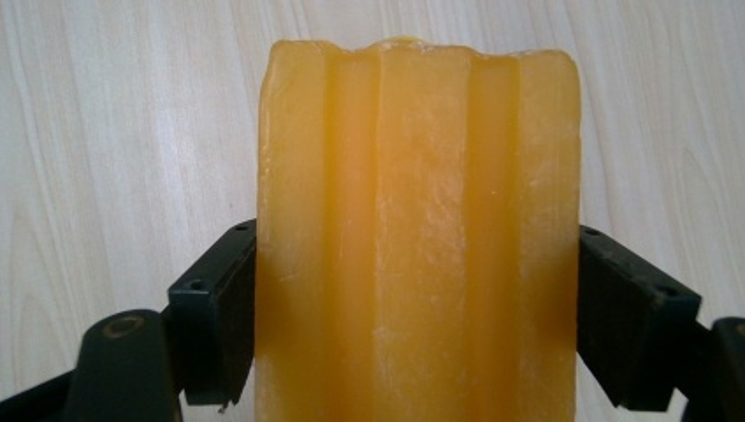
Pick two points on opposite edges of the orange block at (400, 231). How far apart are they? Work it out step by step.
Physical span ≈ 6.4 cm
Edges: (259, 229), (577, 235)
Apparent span = sqrt((577 - 259)^2 + (235 - 229)^2) = 318 px
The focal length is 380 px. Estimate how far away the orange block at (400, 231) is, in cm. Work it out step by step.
Distance from the camera = focal length * physical span / apparent span = 380 * 6.4 / 318 = 7.6 cm
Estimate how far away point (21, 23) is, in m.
0.19
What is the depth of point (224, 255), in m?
0.07
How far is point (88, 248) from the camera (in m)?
0.19
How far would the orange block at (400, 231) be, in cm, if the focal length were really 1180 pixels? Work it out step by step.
Distance from the camera = focal length * physical span / apparent span = 1180 * 6.4 / 318 = 23.7 cm
